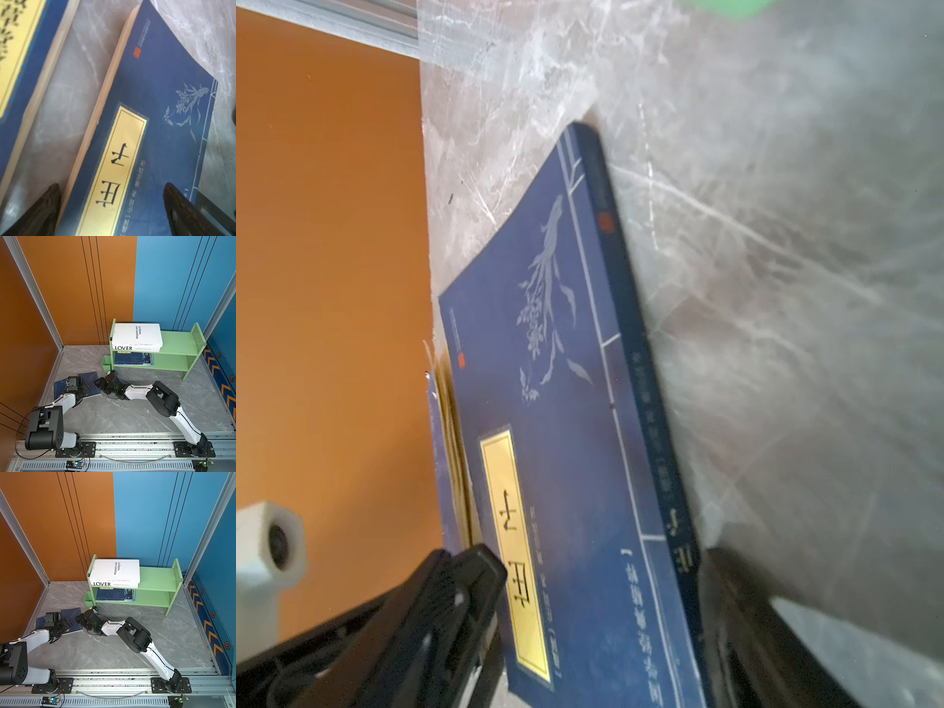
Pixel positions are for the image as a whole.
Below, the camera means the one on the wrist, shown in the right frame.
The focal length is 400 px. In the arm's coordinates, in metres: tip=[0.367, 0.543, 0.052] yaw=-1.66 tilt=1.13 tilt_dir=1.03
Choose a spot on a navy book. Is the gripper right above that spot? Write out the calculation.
Navy book: at (560, 367)
Where the gripper would land: (645, 544)
Offset right in the image ~ -0.043 m
Offset up in the image ~ 0.039 m
Image right, in the arm's axes = (cos(yaw), sin(yaw)) = (cos(-1.66), sin(-1.66)) = (-0.089, -0.996)
Image up, in the arm's axes = (-sin(yaw), cos(yaw)) = (0.996, -0.089)
Move = offset right * image right + offset up * image up = -0.043 * (-0.089, -0.996) + 0.039 * (0.996, -0.089) = (0.043, 0.039) m
New position = tip + move = (0.367, 0.543) + (0.043, 0.039) = (0.410, 0.582) m
Distance to move = sqrt(0.043**2 + 0.039**2) = 0.058 m
Lined up (within 0.02 m)? 0.058 >= 0.02, so no
